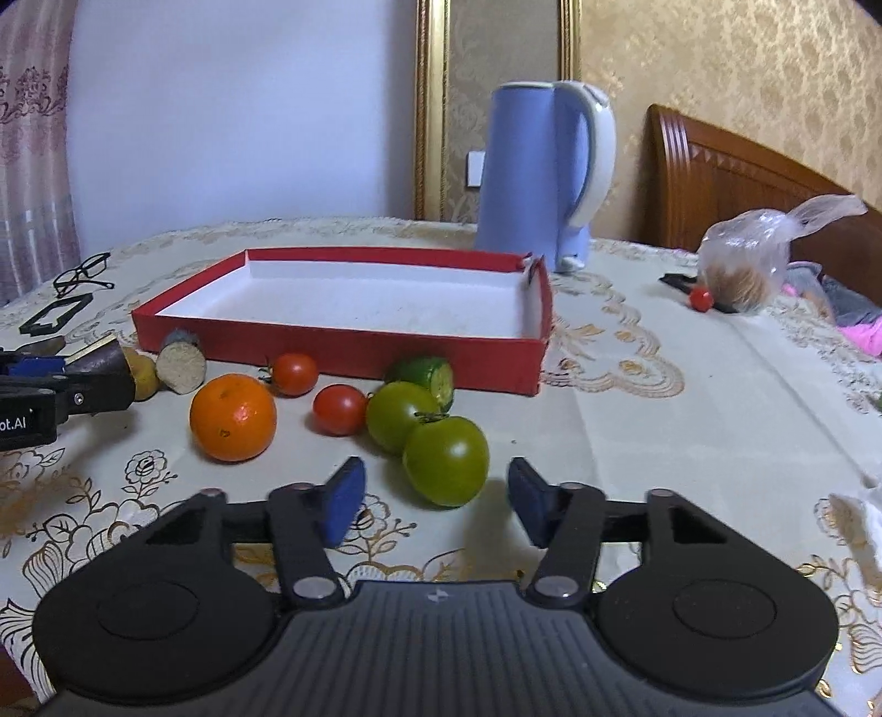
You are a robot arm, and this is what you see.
### Would a person carrying the round green tomato at (x=445, y=459) over to the white handle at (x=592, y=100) have to move it toward the right or the left side of the photo?
right

### Centring the dark carved wooden headboard at (x=711, y=175) horizontally in the frame: does it need to travel right or left?
left

### Camera-relative depth: does the round green tomato at (x=445, y=459) move closer or farther to get to the dark carved wooden headboard at (x=711, y=175)?
farther

### To be at the white handle, must the dark carved wooden headboard at (x=711, y=175) go farther from the camera or closer to it?
closer

### Would the gripper, opening to 1 cm, be wide enough for the round green tomato at (x=445, y=459)? Return a boolean.
false

### Image-space vertical direction needed to move the white handle onto the round green tomato at (x=445, y=459): up or down?
down

### Considering only the image's vertical axis, to reach the round green tomato at (x=445, y=459), which way does the dark carved wooden headboard at (x=711, y=175) need to move?
down

